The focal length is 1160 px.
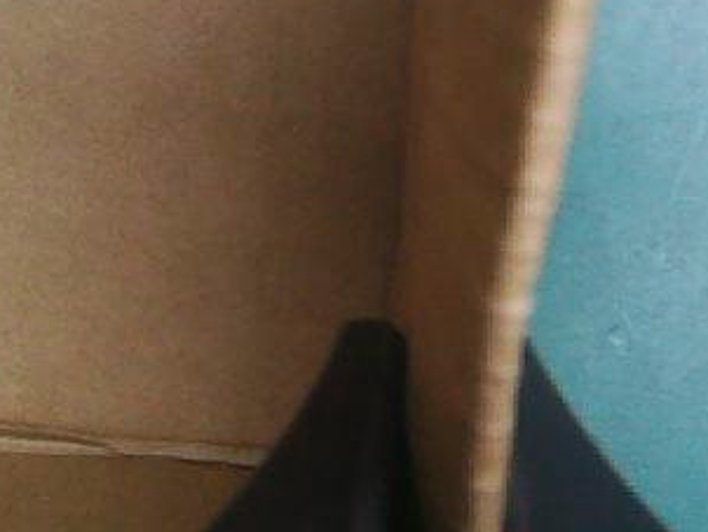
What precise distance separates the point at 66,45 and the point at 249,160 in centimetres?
3.3

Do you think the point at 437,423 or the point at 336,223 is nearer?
the point at 437,423

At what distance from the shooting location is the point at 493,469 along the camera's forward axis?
90mm

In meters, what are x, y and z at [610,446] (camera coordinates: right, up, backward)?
(0.044, -0.031, -0.203)

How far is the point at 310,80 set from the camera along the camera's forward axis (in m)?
0.179

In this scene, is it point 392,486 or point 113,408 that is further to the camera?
point 113,408

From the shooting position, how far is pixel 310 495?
8.9 cm

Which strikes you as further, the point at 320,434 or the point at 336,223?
the point at 336,223

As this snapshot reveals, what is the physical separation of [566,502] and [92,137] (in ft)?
0.385

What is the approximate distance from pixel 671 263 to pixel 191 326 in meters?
0.080

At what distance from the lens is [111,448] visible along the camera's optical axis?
0.645 feet

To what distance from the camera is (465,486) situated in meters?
0.095

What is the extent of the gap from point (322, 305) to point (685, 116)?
0.218ft

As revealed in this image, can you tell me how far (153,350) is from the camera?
0.193m

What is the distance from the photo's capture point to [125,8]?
0.579 ft

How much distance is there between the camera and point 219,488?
19.4 centimetres

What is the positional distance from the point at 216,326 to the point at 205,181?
0.079 ft

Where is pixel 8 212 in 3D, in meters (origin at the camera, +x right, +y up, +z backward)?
(-0.054, 0.009, -0.187)

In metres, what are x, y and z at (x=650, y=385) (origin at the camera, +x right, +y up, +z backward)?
(0.050, -0.020, -0.200)

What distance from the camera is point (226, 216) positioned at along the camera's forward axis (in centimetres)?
18.6
